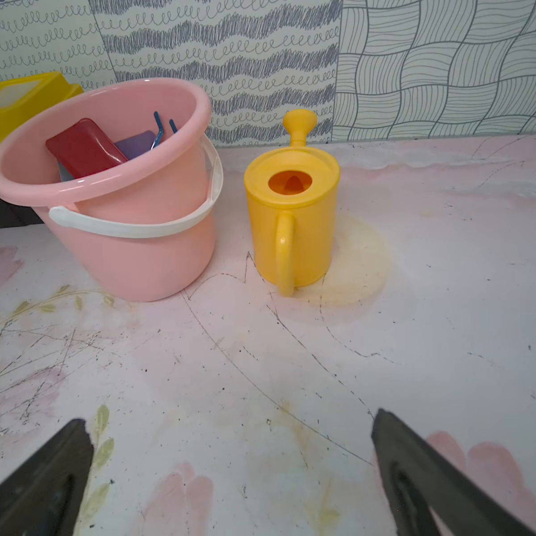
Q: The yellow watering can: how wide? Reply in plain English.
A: Measured across, the yellow watering can comes to 83 mm.
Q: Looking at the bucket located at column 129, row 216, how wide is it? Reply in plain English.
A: The width across the bucket located at column 129, row 216 works out to 236 mm.
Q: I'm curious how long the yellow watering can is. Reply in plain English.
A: Judging from the image, the yellow watering can is about 200 mm long.
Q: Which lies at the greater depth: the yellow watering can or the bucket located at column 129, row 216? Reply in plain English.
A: Checking the yellow watering can against the bucket located at column 129, row 216, the farther from the camera turns out to be the yellow watering can.
